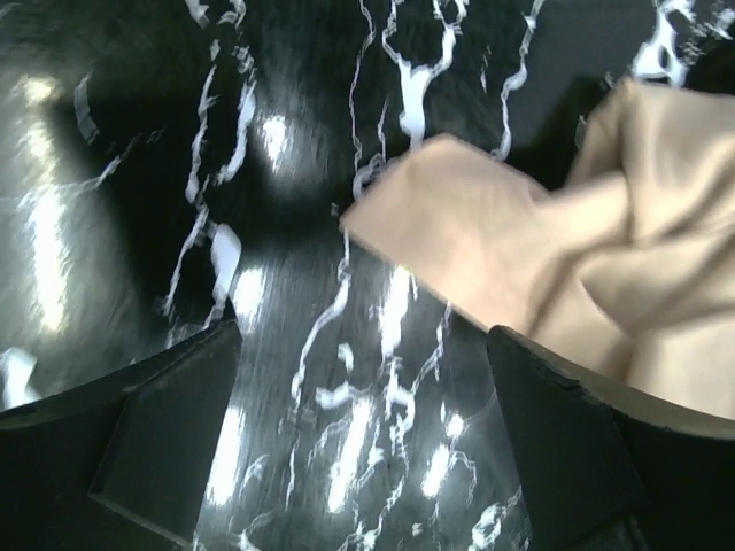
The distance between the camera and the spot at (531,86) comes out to 6.0 inches.
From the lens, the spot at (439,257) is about 6.5 inches away.
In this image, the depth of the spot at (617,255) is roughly 6.4 inches.
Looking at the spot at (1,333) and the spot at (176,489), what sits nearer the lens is the spot at (176,489).
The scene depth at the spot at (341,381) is 7.3 inches.
